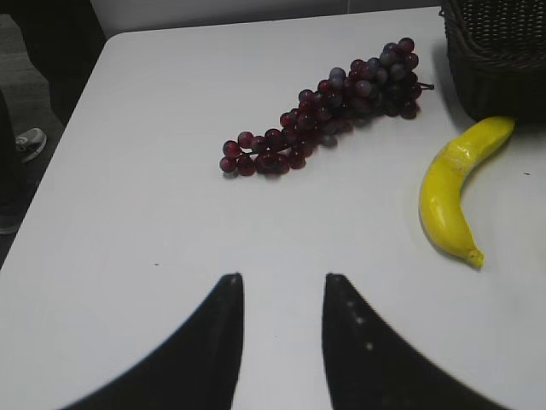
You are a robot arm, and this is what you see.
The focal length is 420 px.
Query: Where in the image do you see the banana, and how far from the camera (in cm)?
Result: x=453, y=191, 35 centimeters
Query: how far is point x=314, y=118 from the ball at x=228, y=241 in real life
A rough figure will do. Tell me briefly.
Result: This image doesn't seem to have a ball in it.
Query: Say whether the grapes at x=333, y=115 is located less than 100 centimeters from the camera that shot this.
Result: yep
